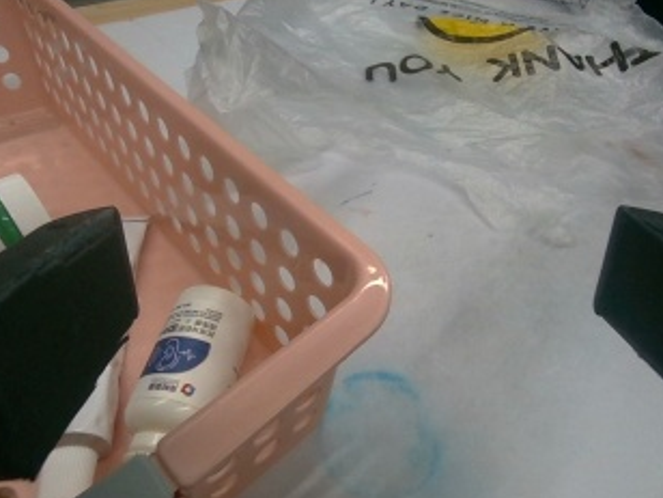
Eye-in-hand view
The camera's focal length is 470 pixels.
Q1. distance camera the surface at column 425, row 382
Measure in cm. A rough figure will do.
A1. 19cm

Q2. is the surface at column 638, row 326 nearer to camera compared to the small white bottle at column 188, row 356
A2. Yes

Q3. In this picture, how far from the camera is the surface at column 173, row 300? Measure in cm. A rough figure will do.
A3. 20cm

